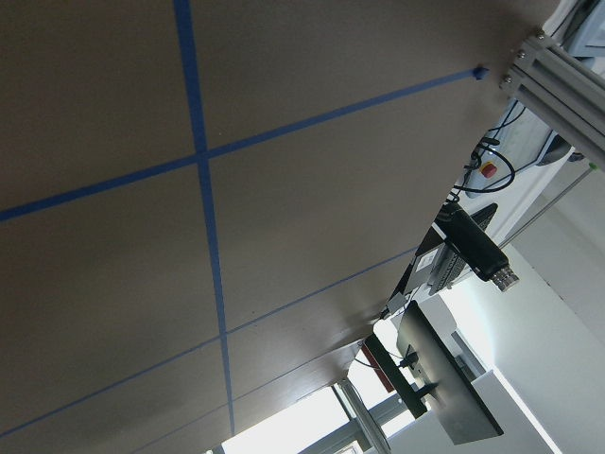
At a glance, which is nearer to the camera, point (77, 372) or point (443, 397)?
point (77, 372)

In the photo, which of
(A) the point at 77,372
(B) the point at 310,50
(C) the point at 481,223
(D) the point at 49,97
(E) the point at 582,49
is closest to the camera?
(D) the point at 49,97

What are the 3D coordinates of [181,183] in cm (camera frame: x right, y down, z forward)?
(-10.5, -4.0, 38.1)

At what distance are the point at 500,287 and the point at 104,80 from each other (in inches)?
36.59

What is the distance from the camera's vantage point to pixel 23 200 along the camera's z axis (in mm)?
312

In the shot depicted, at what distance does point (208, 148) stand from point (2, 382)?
35.9cm

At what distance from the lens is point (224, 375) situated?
83.9 centimetres

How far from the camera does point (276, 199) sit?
471 mm

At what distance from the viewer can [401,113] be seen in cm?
46.8

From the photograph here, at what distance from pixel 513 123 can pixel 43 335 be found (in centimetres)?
81.4

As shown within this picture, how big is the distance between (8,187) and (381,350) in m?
1.07

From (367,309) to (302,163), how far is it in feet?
2.01

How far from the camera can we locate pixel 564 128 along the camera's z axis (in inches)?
18.68

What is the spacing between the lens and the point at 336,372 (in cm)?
133.8

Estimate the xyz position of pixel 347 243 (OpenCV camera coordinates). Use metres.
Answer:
(0.066, 0.021, 0.653)

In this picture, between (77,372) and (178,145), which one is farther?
(77,372)

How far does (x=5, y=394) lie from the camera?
0.50 metres

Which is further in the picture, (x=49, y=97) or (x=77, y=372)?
(x=77, y=372)

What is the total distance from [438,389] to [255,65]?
1009mm

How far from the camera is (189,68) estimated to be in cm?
29.9

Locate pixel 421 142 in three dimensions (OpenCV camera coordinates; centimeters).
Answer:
(14.4, -10.6, 53.5)

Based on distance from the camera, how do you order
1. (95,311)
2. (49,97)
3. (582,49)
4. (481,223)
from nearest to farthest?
(49,97)
(95,311)
(582,49)
(481,223)

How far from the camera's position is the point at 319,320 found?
2.851 ft
